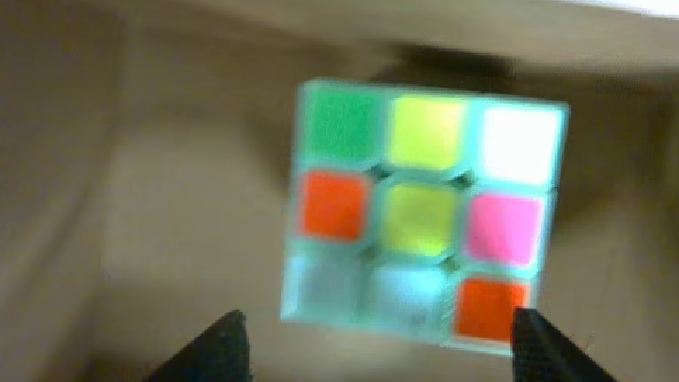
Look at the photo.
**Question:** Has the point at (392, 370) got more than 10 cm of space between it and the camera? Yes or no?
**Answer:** yes

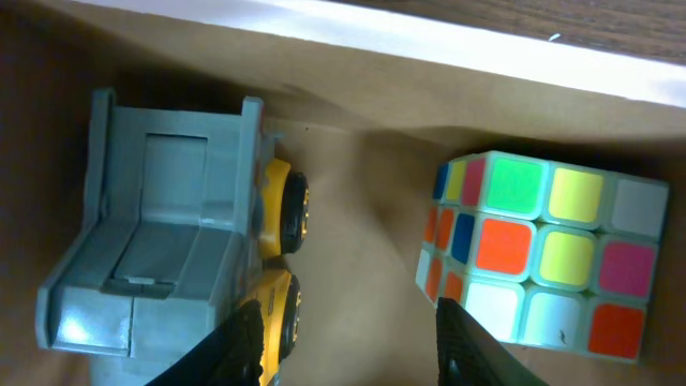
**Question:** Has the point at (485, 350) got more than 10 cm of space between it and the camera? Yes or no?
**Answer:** no

